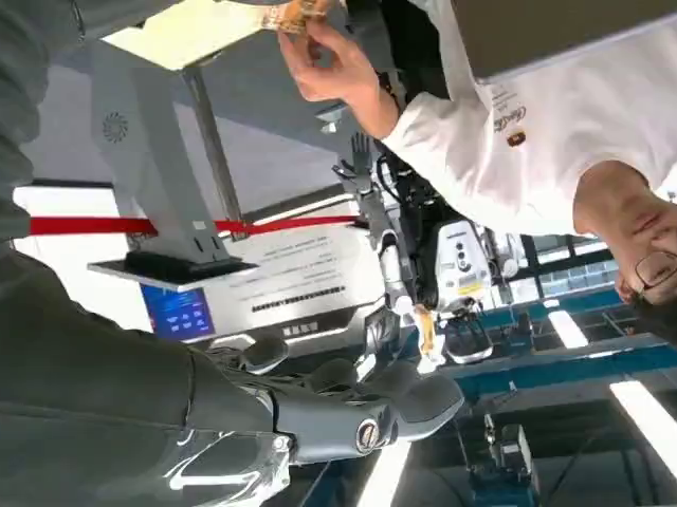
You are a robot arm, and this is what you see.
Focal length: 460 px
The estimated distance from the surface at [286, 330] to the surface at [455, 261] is 6.1 m.
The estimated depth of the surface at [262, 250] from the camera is 7.8 m.
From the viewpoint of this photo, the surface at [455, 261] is 2.0 m away.
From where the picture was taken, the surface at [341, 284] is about 7.5 m away.
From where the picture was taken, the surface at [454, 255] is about 2.0 m away.
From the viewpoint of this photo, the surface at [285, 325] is 7.8 m away.
